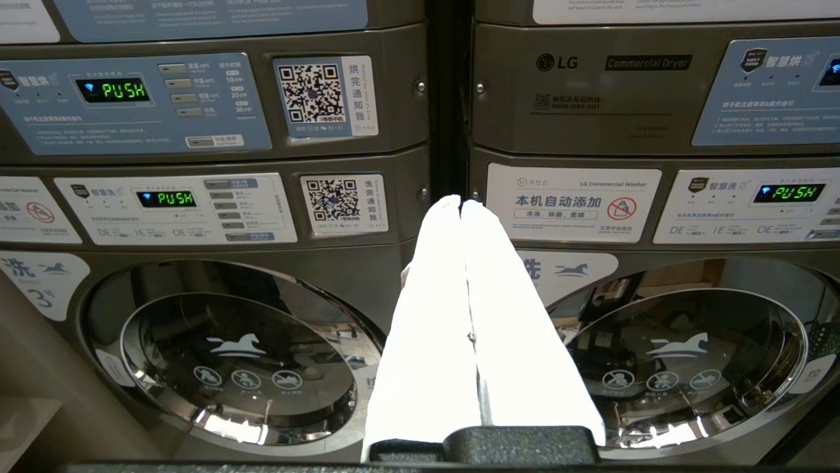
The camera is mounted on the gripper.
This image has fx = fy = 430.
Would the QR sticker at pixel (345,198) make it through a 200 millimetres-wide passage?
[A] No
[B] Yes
B

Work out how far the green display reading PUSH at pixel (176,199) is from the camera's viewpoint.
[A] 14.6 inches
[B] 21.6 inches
B

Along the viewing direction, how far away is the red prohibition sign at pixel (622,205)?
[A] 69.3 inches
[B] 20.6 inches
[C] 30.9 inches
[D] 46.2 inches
B

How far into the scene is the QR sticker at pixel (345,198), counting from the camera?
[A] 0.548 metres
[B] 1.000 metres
A

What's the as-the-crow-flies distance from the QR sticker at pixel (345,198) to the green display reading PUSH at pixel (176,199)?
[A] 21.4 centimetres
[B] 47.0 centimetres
A

